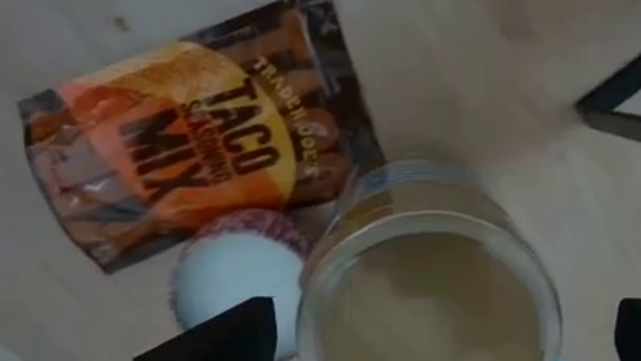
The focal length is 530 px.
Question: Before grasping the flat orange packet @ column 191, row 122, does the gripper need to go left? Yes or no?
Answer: yes

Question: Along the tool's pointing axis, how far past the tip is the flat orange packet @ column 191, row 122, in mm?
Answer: 104 millimetres

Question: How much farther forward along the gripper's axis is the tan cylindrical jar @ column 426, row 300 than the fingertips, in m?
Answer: 0.005 metres

